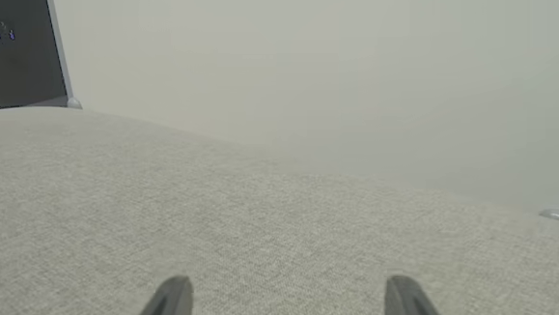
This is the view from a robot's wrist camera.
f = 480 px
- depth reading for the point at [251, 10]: 74.4 centimetres.
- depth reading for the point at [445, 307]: 15.2 centimetres.
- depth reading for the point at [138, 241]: 19.4 centimetres.
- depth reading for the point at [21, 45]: 209.6 centimetres.
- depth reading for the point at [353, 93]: 67.3 centimetres.
